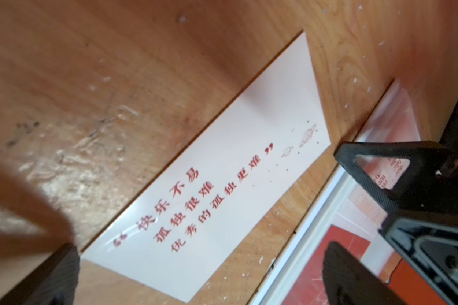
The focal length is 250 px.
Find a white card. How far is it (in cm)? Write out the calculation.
Pixel: (190, 218)
Edges: (133, 279), (317, 91)
Span in pixels = √((317 - 133)² + (279 - 91)²) = 263 px
Physical span ≈ 14.1 cm
Depth = focal length × physical span / span in pixels = 250 × 14.1 / 263 = 13.4 cm
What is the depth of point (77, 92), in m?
0.078
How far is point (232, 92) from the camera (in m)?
0.113
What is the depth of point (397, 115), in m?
0.233
